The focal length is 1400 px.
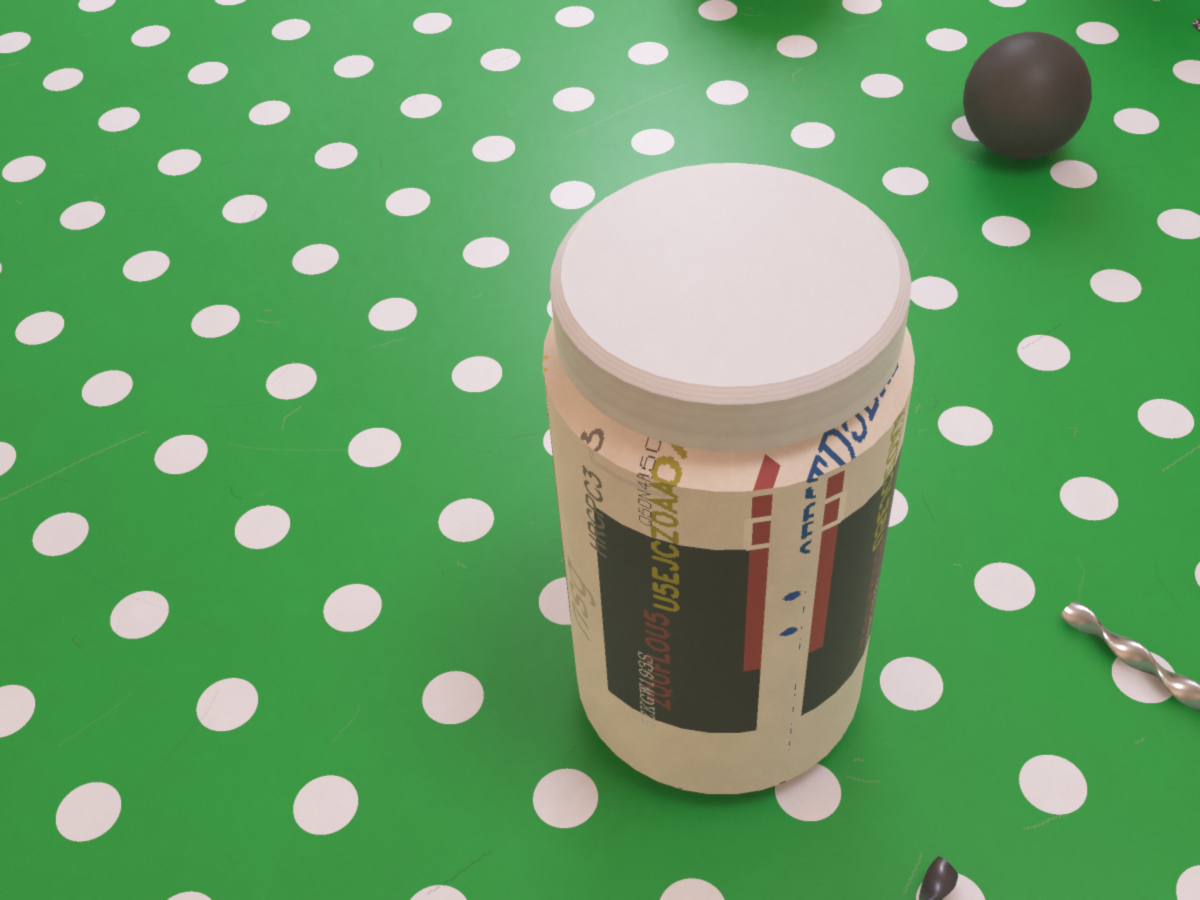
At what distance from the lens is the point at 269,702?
0.34 meters

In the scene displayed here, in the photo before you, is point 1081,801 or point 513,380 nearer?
point 1081,801

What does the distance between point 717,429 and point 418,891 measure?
0.456 feet

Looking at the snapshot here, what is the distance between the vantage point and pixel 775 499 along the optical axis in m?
0.23

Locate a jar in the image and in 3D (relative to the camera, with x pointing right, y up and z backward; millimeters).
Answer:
(725, 464), at (21, -2, -231)

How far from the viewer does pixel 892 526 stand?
363mm

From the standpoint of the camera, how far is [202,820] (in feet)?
1.04

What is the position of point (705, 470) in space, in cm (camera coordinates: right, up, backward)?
(1.7, -0.3, -23.1)

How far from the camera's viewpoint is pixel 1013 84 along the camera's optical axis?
0.43 m

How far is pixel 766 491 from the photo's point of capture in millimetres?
231

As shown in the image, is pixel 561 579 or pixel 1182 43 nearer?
pixel 561 579

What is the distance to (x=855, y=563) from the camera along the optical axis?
0.855 feet

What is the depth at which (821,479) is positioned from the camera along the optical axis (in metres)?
0.23

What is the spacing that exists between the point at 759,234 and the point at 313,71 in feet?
1.05

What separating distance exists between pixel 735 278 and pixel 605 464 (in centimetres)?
3.8

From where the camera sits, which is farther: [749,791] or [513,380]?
[513,380]

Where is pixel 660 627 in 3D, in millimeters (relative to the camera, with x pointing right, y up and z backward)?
(11, -34, -265)

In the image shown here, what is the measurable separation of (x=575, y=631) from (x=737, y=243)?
0.10m
